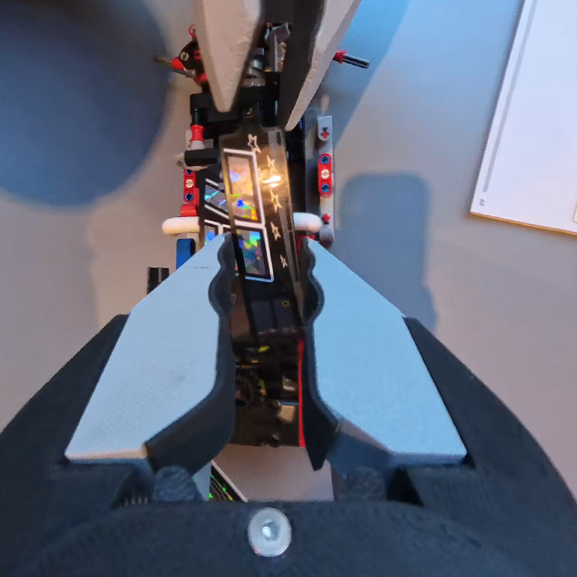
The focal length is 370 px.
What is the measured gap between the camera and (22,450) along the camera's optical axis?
6.2cm

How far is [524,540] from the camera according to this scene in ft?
0.18

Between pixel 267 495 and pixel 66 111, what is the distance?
0.968 ft

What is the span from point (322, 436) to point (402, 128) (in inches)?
7.88

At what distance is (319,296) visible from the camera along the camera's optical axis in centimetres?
10.3

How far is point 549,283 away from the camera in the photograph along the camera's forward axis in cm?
20.8

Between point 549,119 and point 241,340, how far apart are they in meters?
0.20

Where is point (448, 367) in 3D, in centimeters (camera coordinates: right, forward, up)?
(3.4, 8.3, -1.7)

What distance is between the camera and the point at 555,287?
0.682 feet

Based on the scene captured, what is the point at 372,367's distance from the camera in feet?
0.27

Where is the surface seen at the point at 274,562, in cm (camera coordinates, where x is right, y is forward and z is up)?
(-0.2, 4.8, -3.5)

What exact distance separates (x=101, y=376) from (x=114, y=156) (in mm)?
221

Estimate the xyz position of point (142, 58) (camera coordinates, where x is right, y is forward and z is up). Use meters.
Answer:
(-0.102, 0.244, 0.160)

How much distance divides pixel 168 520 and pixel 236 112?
0.594 ft

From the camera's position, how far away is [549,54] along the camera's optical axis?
206mm

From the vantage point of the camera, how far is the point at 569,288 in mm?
207

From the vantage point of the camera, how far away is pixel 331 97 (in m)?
0.23

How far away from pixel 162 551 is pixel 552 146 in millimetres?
250
